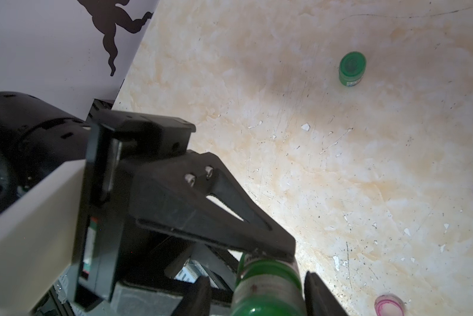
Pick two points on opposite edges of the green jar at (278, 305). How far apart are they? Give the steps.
True size ≈ 2.9 cm
Opposite edges: (231, 305), (305, 305)
Size in the image = 305 - 231 = 74 px
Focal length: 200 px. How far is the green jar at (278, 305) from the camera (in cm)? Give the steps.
Distance from the camera = focal length × true size / size in the image = 200 × 2.9 / 74 = 7.8 cm
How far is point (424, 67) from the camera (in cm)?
26.7
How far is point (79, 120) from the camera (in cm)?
13.2
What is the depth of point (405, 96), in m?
0.275
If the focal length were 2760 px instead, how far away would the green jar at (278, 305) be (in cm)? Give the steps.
Distance from the camera = focal length × true size / size in the image = 2760 × 2.9 / 74 = 108.2 cm
